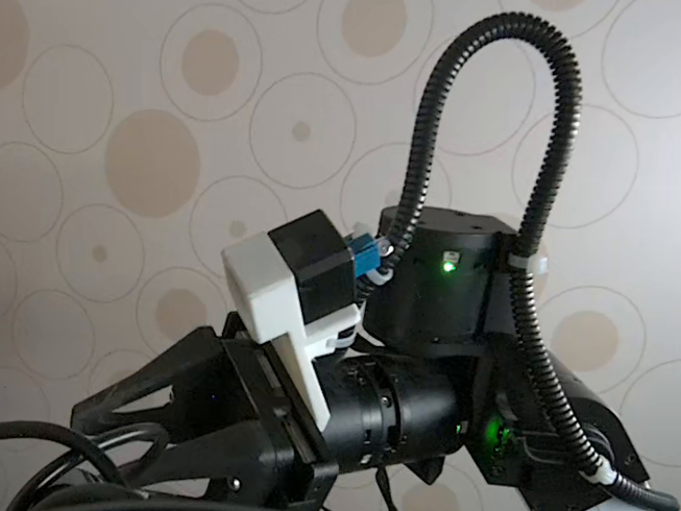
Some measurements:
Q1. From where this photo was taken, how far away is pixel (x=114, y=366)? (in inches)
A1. About 30.3 in

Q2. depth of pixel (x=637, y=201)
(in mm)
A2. About 746 mm

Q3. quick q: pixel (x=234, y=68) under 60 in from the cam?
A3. Yes

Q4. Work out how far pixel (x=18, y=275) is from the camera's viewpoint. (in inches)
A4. About 29.6 in

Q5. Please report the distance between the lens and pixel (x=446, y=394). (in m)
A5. About 0.383 m

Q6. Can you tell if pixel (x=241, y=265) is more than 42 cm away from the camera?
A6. No

